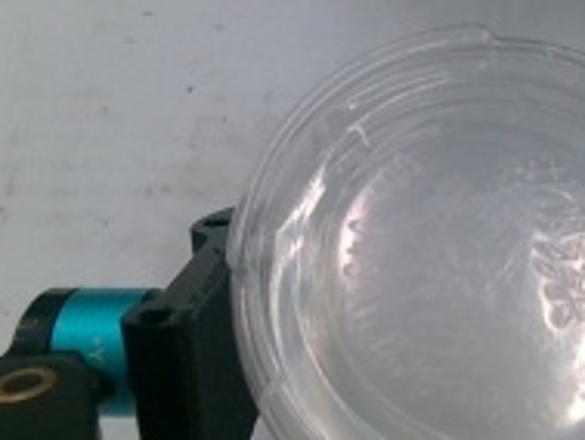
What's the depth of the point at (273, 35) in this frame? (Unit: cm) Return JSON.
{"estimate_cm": 29.8}
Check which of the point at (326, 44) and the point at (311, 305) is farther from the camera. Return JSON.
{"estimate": "point at (326, 44)"}
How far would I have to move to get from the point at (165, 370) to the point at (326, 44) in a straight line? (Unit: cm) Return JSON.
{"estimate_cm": 23.1}
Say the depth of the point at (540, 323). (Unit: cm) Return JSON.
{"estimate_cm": 8.5}
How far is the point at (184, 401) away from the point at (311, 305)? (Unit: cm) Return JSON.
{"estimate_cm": 2.0}
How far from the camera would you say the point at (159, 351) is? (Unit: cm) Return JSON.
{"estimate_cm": 8.3}
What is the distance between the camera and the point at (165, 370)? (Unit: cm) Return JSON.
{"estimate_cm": 8.3}
